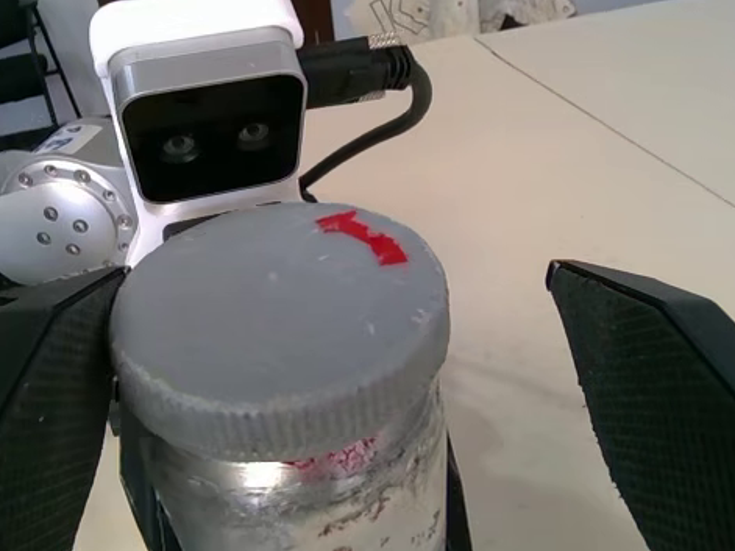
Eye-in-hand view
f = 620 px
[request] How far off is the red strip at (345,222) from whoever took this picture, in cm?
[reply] 10.0 cm
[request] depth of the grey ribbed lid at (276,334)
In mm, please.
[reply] 80 mm
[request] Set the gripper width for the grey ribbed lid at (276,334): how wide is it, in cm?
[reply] 4.5 cm
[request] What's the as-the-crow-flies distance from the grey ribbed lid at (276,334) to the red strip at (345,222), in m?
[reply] 0.027 m
